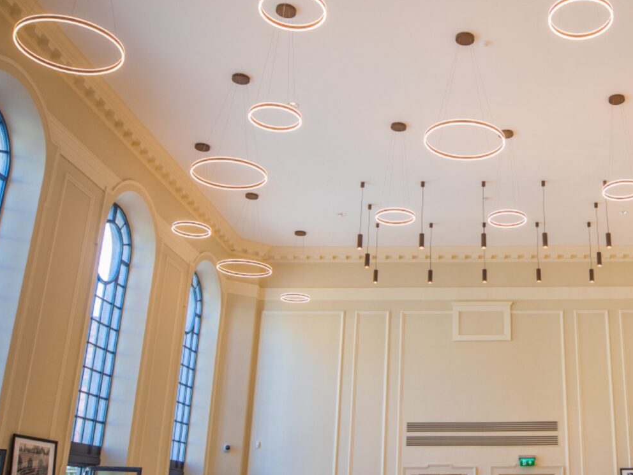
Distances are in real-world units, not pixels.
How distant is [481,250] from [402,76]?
6775 mm

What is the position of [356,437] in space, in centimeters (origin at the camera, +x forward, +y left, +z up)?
(1575, -93, -423)

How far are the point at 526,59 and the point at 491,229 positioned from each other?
6.25 metres

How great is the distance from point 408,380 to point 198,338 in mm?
4474

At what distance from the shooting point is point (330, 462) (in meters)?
15.6

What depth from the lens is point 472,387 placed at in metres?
15.6

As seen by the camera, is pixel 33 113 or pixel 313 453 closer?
pixel 33 113

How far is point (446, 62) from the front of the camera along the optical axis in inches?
397

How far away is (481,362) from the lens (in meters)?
15.7

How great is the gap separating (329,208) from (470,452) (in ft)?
19.2

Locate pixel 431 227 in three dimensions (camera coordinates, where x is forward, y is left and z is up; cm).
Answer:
(1563, -251, 20)

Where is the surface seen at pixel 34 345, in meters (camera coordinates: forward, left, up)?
(10.09, 3.36, -1.36)

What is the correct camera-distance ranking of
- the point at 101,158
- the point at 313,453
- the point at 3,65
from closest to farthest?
the point at 3,65 < the point at 101,158 < the point at 313,453

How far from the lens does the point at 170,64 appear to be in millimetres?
10912

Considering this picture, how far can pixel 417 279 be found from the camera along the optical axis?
16691 millimetres

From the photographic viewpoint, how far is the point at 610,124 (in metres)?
11.2

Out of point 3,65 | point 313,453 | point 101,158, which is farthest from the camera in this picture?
point 313,453

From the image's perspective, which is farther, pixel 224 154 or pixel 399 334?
pixel 399 334

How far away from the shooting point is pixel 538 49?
9581 millimetres

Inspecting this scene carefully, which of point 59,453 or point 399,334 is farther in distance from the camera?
point 399,334

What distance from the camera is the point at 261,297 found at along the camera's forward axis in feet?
56.2

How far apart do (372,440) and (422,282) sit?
3.63 m

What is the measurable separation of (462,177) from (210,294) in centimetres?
630
